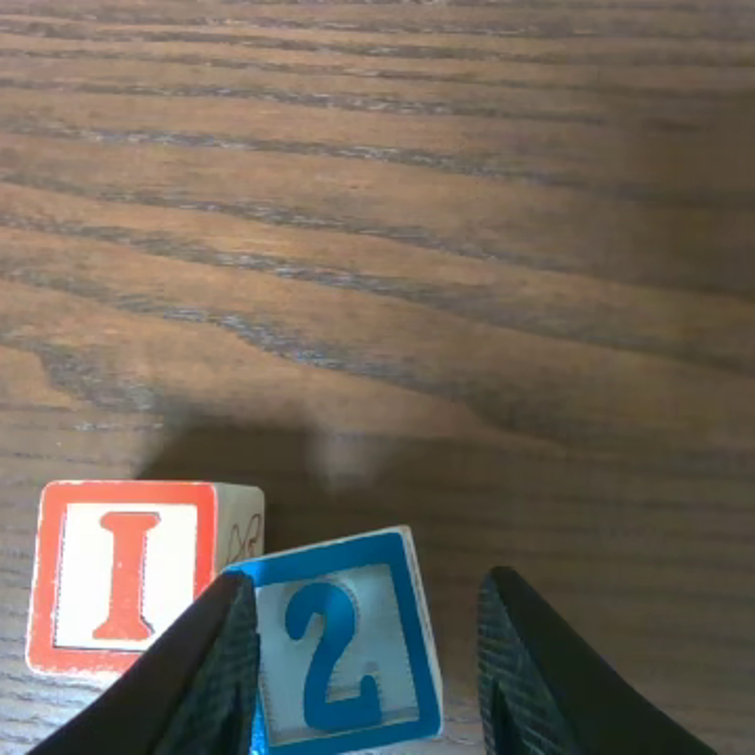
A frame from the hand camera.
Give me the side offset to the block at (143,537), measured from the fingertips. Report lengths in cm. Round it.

3 centimetres to the left

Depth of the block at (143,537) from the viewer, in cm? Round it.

approximately 11 centimetres

